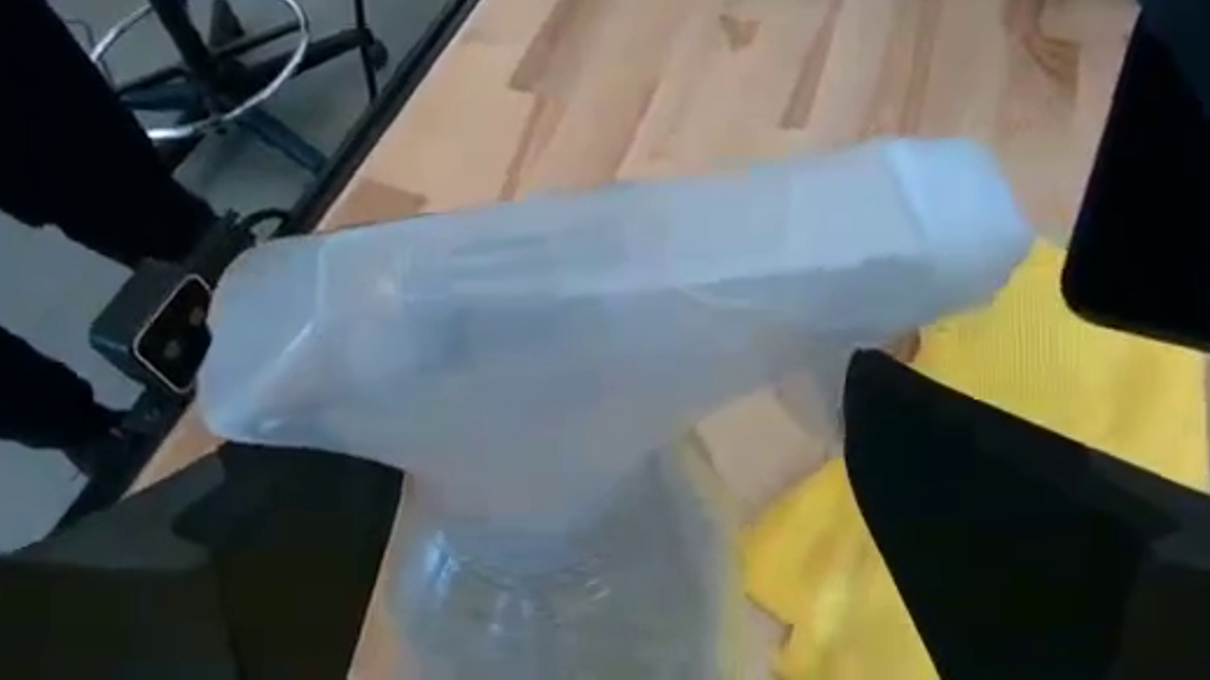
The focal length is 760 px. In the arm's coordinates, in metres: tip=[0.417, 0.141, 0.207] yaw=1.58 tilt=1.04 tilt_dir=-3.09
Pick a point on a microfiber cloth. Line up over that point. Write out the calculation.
Microfiber cloth: pixel (1106, 386)
Going straight down, the gripper lands at: (629, 391)
Offset right in the picture: about 0.213 m
Offset up in the picture: about 0.109 m
Picture right, in the arm's axes = (cos(yaw), sin(yaw)) = (cos(1.58), sin(1.58)) = (-0.009, 1.000)
Picture up, in the arm's axes = (-sin(yaw), cos(yaw)) = (-1.000, -0.009)
Move = offset right * picture right + offset up * picture up = 0.213 * (-0.009, 1.000) + 0.109 * (-1.000, -0.009) = (-0.111, 0.212) m
New position = tip + move = (0.417, 0.141) + (-0.111, 0.212) = (0.306, 0.353) m
Distance to move = sqrt((-0.111)^2 + 0.212^2) = 0.239 m
Already lined up (within 0.02 m)? 0.239 >= 0.02, so no
